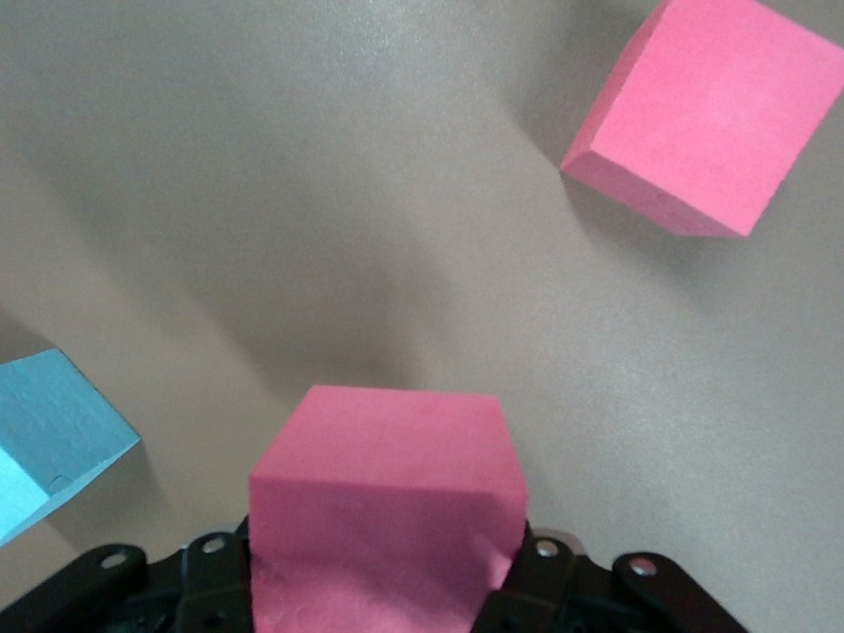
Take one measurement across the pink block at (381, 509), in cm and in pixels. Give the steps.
Real size: about 6.0 cm
Edge pixels: (251, 509), (525, 509)
Size in pixels = 525 - 251 = 274 px
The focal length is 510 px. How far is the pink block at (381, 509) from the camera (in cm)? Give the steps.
Distance = focal length * real size / size in pixels = 510 * 6.0 / 274 = 11.2 cm
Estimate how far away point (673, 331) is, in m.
0.23
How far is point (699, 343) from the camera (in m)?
0.23
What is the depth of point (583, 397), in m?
0.24
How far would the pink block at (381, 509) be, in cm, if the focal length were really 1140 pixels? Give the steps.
Distance = focal length * real size / size in pixels = 1140 * 6.0 / 274 = 25.0 cm
